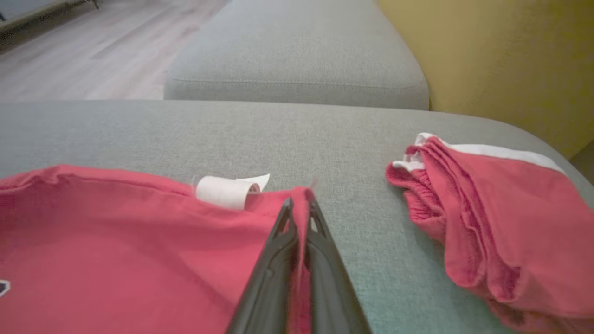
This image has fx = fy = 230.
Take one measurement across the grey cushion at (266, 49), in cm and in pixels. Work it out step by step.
Physical size ≈ 48.8 cm
Edge pixels: (186, 46), (412, 55)
Size in the image = √((412 - 186)² + (55 - 46)²) = 226 px
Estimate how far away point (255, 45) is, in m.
0.46
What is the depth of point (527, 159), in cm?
19.2
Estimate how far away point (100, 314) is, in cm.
13.0
